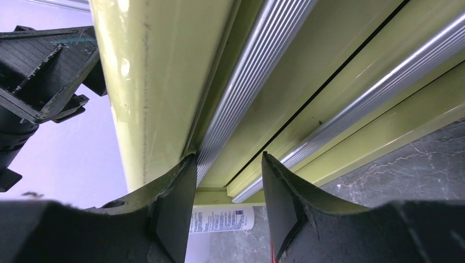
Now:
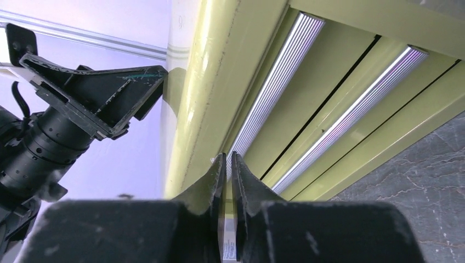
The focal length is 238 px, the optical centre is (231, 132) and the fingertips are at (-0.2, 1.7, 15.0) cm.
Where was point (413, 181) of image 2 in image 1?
[416, 146]
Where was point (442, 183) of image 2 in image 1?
[452, 148]
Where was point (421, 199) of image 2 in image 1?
[425, 167]
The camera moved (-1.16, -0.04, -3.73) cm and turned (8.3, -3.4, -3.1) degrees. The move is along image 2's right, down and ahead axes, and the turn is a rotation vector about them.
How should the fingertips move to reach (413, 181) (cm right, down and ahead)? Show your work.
In image 1: (416, 146)
Lens distortion: small
Corrected for the turn = (416, 146) rotated by (-8.3, 3.4, 3.1) degrees = (442, 194)
Parallax in x = 442 − 413 = 29 px
Pixels from centre = 442 − 231 = 211 px
Depth = (focal length × move right − pixels from centre × move ahead) / parallax = (238 × (-1.16) − 211 × (-3.73)) / 29 = (-276.08 − (-787.03)) / 29 = 510.95 / 29 = 17.6 cm
Right of the camera ≈ 13.7 cm
Down from the camera ≈ 3.7 cm
Offset = (right, down, depth) − fingertips = (13.7, 3.7, 17.6) − (-0.2, 1.7, 15.0) = (13.9, 2.0, 2.6) cm
If I closed now, would that point be between the fingertips? no
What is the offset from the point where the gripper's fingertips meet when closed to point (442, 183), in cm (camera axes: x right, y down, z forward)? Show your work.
In image 1: (452, 148)
Lens distortion: small
Corrected for the turn = (452, 148) rotated by (-8.3, 3.4, 3.1) degrees = (484, 199)
Parallax in x = 484 − 442 = 42 px
Pixels from centre = 484 − 231 = 253 px
Depth = (focal length × move right − pixels from centre × move ahead) / parallax = (238 × (-1.16) − 253 × (-3.73)) / 42 = (-276.08 − (-943.69)) / 42 = 667.61 / 42 = 15.9 cm
Right of the camera ≈ 14.3 cm
Down from the camera ≈ 3.5 cm
Offset = (right, down, depth) − fingertips = (14.3, 3.5, 15.9) − (-0.2, 1.7, 15.0) = (14.5, 1.8, 0.9) cm
If I closed now, would that point be between the fingertips? no
